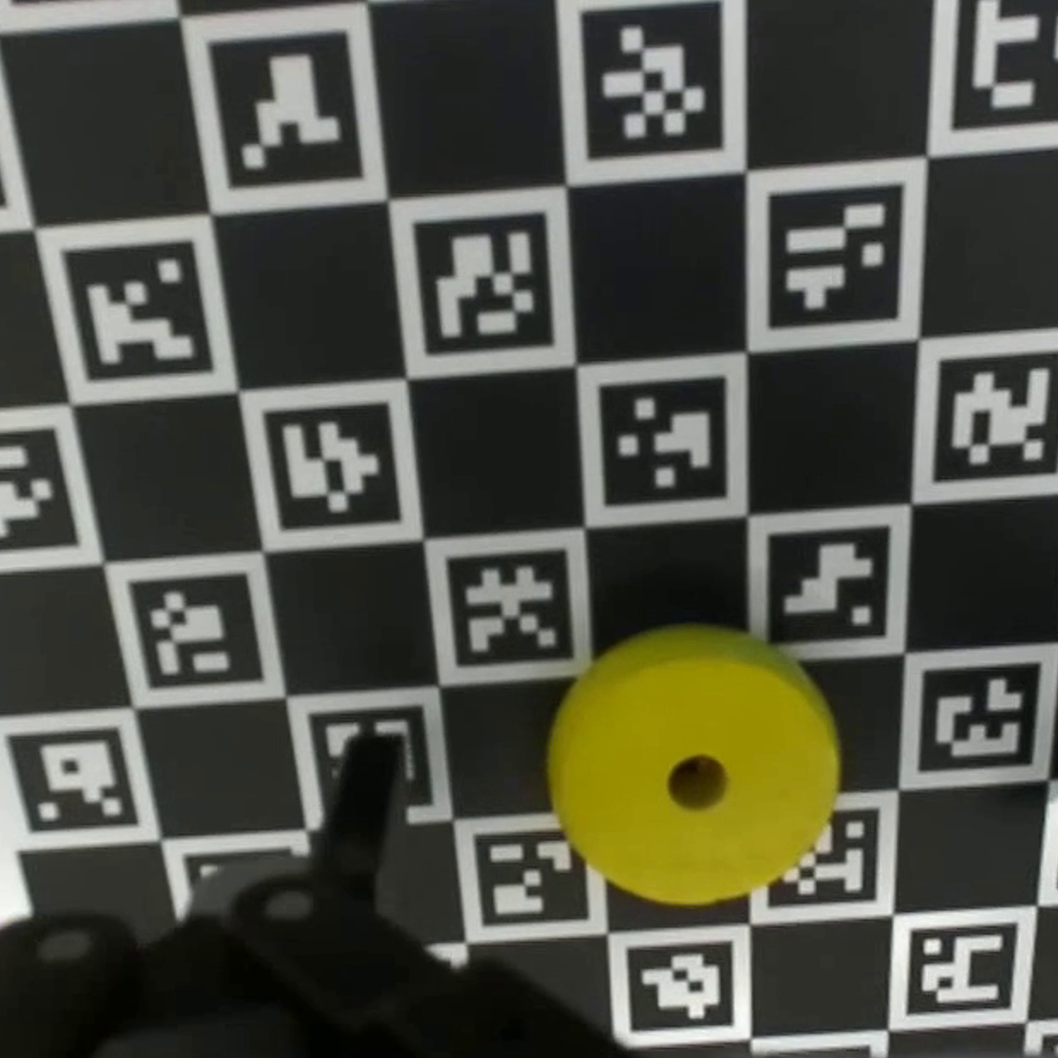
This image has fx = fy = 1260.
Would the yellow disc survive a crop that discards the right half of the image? No.
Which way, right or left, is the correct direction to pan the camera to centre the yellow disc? Right.
